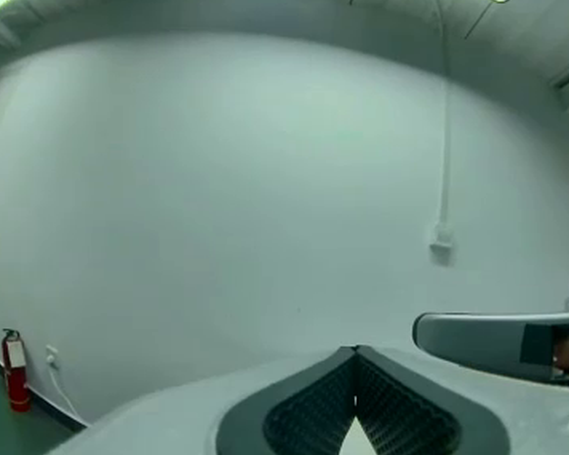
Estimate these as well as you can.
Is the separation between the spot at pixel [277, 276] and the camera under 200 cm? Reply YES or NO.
YES.
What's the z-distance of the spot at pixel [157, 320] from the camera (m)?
0.962 m from the camera.
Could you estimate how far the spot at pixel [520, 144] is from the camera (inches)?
Its depth is about 32.8 in.
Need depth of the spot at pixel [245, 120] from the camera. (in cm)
The spot at pixel [245, 120] sits about 101.2 cm away.
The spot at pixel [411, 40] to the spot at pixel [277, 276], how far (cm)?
Estimated: 136.9 cm.
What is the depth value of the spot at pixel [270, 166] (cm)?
97.0 cm or so.
